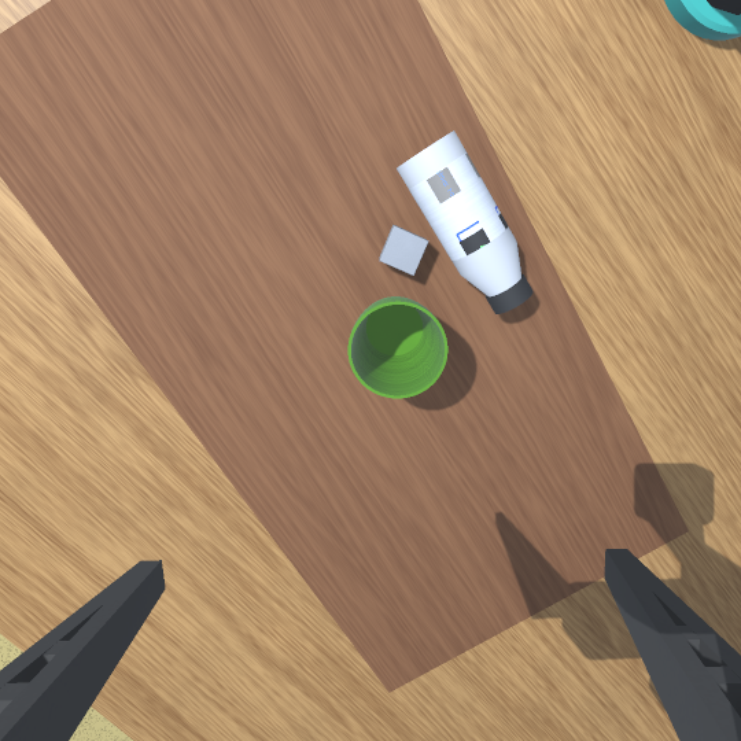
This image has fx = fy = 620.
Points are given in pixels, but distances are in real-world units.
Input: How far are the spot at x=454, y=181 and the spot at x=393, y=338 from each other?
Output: 12.0 centimetres.
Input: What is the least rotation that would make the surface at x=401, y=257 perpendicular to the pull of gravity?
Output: 0 deg.
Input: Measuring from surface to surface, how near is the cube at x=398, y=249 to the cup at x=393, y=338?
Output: 1.5 centimetres.
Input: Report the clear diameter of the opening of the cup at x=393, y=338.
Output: 5.7 centimetres.
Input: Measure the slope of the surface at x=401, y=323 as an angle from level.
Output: 0 deg.
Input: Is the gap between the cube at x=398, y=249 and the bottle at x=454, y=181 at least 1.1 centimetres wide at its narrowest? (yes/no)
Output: No.
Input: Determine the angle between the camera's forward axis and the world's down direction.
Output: 16 deg.
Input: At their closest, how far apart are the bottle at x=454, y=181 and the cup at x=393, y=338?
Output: 3.3 centimetres.
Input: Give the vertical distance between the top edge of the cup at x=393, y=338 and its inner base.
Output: 6.9 centimetres.
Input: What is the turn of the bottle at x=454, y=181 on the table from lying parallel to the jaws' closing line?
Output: 60 deg.
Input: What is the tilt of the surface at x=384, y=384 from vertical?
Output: 4 deg.
